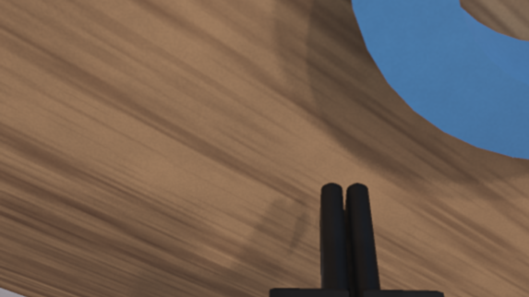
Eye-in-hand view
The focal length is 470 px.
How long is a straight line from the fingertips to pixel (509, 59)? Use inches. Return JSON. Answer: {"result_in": 2.2}
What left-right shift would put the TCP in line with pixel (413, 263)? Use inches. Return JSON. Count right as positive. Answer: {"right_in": 1.3}
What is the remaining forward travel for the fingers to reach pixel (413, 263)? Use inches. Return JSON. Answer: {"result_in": 0.9}
